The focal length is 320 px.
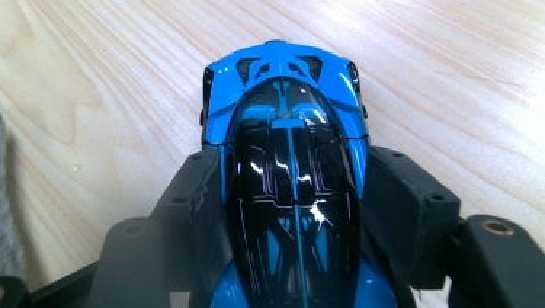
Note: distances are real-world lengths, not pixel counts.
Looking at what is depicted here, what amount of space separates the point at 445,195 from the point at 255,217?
1.80 inches

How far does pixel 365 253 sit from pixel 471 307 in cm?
2.7

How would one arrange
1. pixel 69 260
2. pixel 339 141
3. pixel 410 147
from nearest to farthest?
pixel 339 141
pixel 69 260
pixel 410 147

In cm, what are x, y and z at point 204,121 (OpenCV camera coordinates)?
(-2.8, -1.3, 12.7)

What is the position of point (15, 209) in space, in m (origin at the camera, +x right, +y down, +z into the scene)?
(-0.111, 0.024, 0.132)

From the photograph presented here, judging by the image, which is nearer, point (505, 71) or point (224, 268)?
point (224, 268)

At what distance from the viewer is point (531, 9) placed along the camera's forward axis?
7.31 inches

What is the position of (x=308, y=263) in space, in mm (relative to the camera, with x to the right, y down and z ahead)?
(10, 30, 86)

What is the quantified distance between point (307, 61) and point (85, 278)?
0.118 m

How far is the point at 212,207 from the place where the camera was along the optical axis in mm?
81

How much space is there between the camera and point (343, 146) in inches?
3.80

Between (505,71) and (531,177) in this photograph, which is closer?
(531,177)

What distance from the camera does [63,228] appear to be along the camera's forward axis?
0.128 meters

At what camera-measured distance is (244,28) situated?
0.183 meters

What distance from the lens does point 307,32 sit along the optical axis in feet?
0.592

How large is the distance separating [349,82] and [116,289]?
0.109m

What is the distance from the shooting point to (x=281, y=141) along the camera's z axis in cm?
10.6

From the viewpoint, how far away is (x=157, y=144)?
0.481 feet

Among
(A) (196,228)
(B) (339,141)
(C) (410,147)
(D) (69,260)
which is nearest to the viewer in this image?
(A) (196,228)

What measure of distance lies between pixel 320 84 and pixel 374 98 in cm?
3.9

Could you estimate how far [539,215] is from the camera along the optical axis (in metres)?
0.130

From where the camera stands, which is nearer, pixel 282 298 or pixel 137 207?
pixel 282 298

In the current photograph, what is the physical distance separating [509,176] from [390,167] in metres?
0.092
